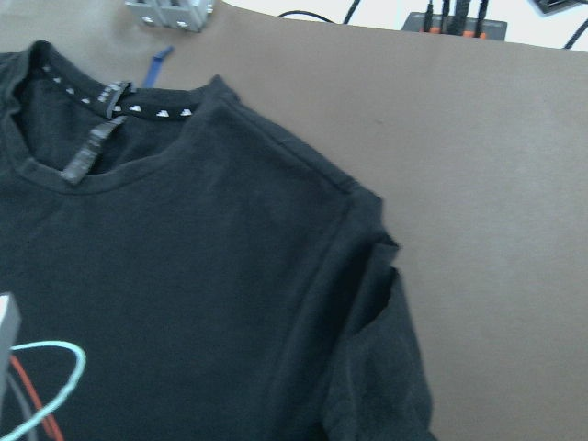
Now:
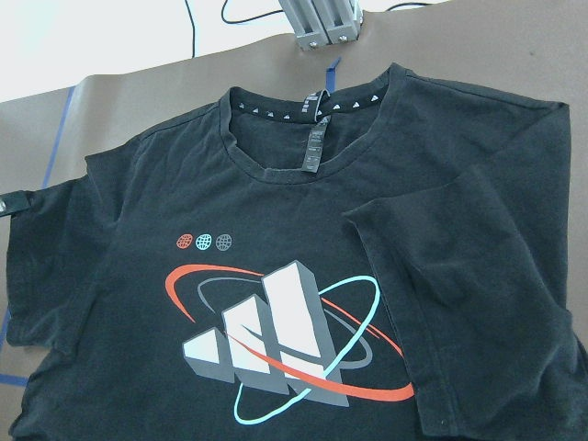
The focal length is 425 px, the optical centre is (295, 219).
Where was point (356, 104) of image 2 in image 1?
[163, 113]
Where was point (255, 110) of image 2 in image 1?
[57, 79]
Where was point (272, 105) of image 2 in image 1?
[76, 79]
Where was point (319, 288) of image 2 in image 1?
[17, 341]
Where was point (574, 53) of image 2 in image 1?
[422, 137]
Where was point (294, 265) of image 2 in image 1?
[4, 298]
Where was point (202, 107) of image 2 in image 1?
[3, 55]
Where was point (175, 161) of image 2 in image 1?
out of view
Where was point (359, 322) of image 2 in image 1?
[39, 407]
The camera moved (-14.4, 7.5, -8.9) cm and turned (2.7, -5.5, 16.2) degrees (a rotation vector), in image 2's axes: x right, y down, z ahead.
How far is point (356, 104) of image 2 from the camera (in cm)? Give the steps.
In image 1: (163, 113)
Lens distortion: small
With the camera's turn undone = (163, 113) rotated by (-2.7, 5.5, -16.2) degrees = (187, 170)
Shift in x = 187 - 356 = -169 px
Pixels from centre = 187 - 295 = -108 px
Depth = (focal length × move right - pixels from centre × move ahead) / shift = (425 × (-14.4) - (-108) × (-8.9)) / (-169) = (-6120 - 961.2) / (-169) = -7081.2 / (-169) = 41.9 cm
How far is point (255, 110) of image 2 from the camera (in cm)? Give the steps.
In image 1: (57, 79)
Lens distortion: small
With the camera's turn undone = (57, 79) rotated by (-2.7, 5.5, -16.2) degrees = (85, 169)
Shift in x = 85 - 255 = -170 px
Pixels from centre = 85 - 295 = -210 px
Depth = (focal length × move right - pixels from centre × move ahead) / shift = (425 × (-14.4) - (-210) × (-8.9)) / (-170) = (-6120 - 1869) / (-170) = -7989 / (-170) = 47.0 cm
